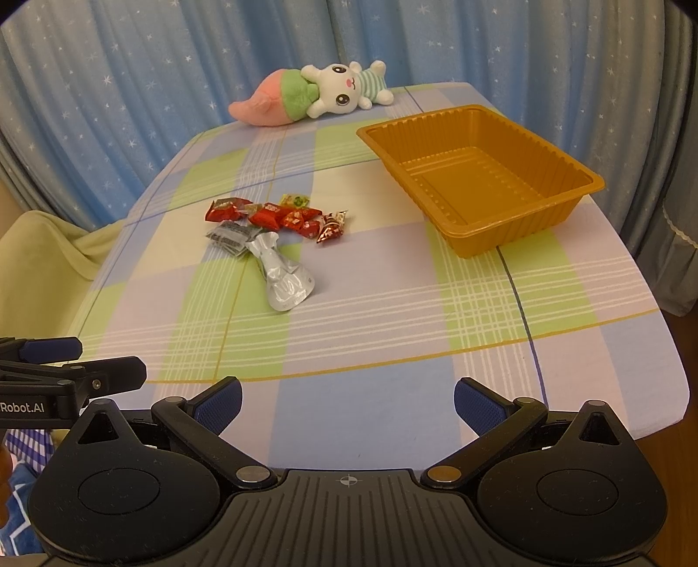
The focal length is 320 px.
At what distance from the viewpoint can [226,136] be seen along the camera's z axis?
720 millimetres

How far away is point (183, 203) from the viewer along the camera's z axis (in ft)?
1.76

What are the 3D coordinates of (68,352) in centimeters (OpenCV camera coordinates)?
(-22.0, 4.0, 18.6)

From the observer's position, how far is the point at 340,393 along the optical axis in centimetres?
25.9

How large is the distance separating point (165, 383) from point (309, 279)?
190 mm

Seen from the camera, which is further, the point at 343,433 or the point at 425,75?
the point at 425,75

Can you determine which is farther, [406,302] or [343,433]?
[406,302]

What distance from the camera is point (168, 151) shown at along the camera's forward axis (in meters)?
0.91

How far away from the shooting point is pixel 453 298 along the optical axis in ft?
0.95

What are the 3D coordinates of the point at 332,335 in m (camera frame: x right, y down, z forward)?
(-0.014, 0.031, 0.295)

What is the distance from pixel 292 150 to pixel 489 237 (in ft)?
1.39

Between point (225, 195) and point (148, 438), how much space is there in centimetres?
51.0

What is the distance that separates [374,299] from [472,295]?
0.304 feet

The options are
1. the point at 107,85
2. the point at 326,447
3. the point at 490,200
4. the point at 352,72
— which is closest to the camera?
the point at 326,447

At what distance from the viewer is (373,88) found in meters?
0.60

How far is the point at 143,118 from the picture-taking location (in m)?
0.79

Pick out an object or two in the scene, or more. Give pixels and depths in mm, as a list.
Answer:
- empty orange tray (480,174): 404 mm

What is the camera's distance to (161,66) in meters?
0.66
